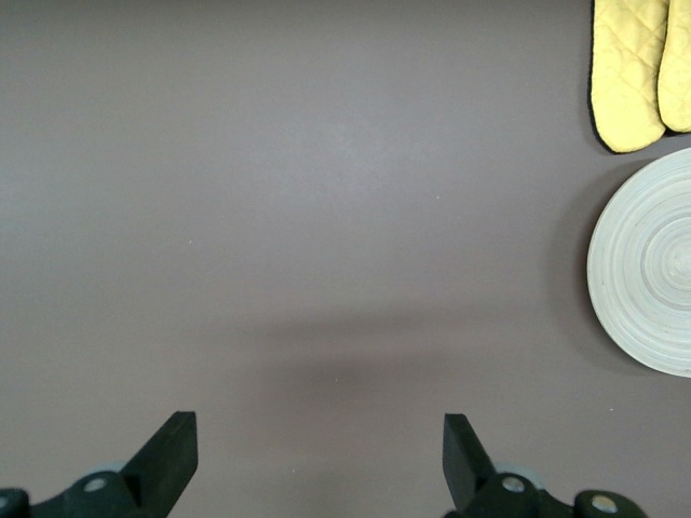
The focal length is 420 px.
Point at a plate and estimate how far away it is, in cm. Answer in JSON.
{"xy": [639, 253], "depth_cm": 54.0}
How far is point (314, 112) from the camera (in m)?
0.550
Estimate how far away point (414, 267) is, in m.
0.565
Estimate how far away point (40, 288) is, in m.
0.582
